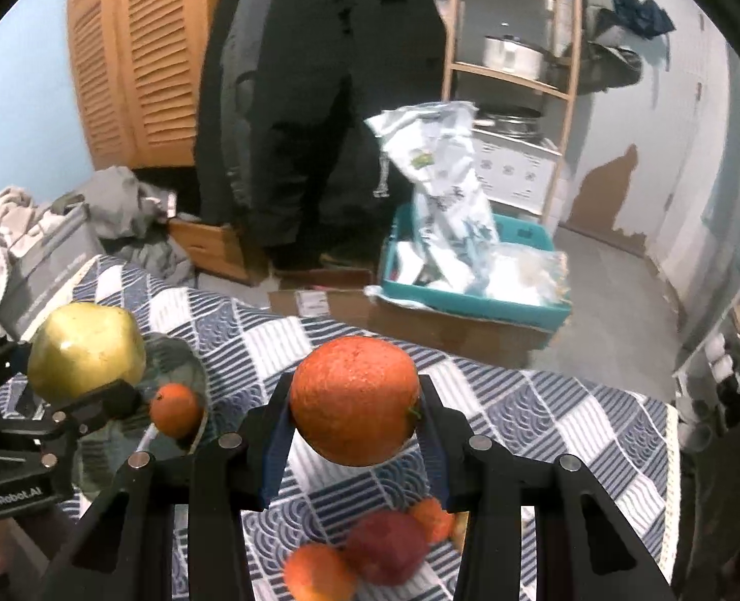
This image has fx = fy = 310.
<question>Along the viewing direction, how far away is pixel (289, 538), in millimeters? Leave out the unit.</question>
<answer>231</answer>
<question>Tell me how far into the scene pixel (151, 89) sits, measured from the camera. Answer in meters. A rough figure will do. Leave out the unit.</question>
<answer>0.55</answer>
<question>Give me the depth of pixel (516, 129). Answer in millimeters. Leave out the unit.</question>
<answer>652</answer>
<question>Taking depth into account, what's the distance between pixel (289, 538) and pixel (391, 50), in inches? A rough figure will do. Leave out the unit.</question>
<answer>29</answer>
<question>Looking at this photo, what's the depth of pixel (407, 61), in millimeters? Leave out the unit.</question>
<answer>491</answer>
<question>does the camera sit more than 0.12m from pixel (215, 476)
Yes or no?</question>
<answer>no</answer>
